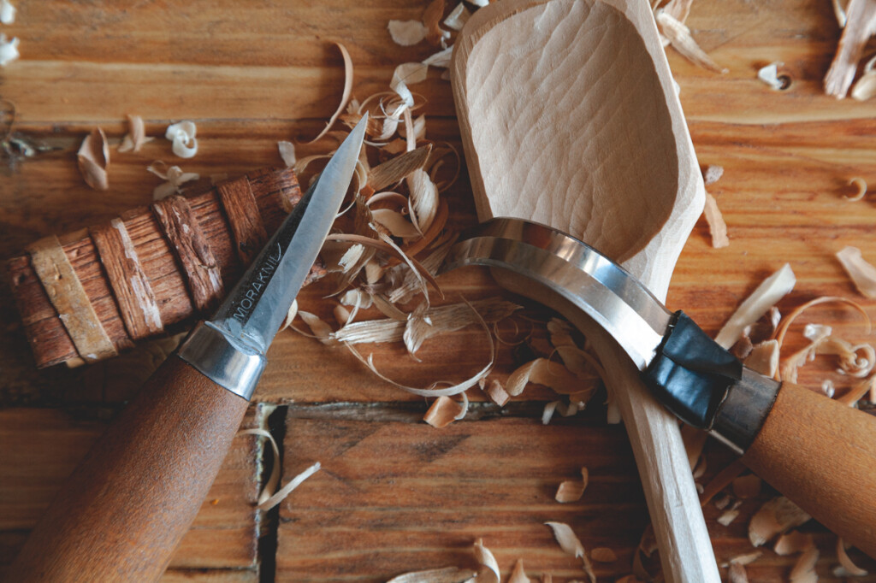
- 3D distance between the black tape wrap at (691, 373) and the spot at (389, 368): 6.5 centimeters
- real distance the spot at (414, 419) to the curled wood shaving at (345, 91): 7.7 centimeters
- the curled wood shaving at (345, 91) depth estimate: 17.4 centimeters
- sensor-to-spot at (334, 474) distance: 16.7 centimeters
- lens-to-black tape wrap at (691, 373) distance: 15.1 centimeters
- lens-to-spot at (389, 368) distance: 17.1 centimeters
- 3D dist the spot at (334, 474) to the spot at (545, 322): 5.8 centimeters
